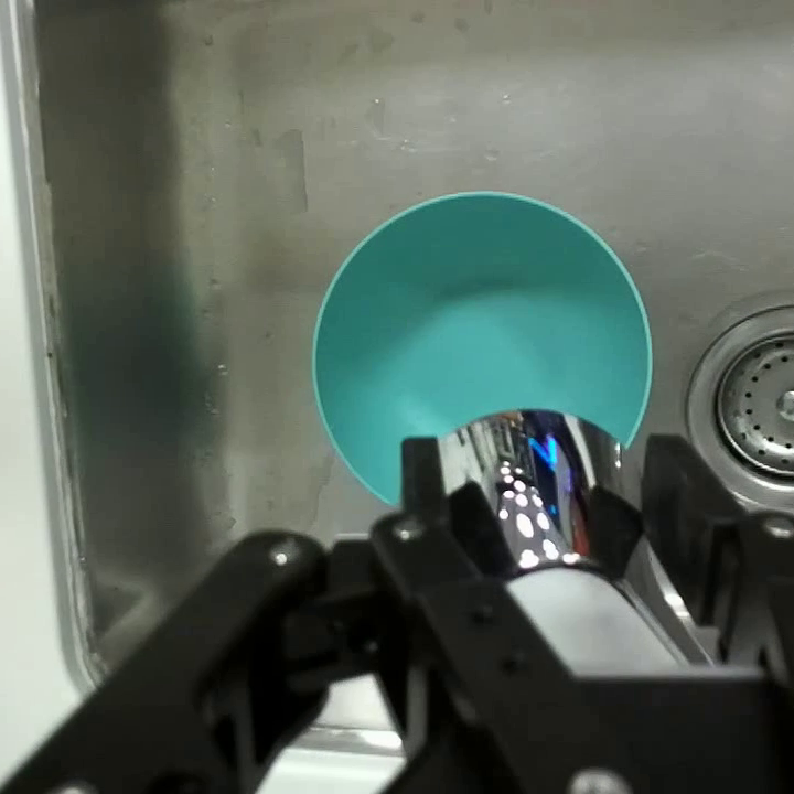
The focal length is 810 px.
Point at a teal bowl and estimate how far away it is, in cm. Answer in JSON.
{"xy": [482, 315], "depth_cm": 45.8}
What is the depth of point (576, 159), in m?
0.45
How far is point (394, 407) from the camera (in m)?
0.46
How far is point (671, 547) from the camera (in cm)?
15.1
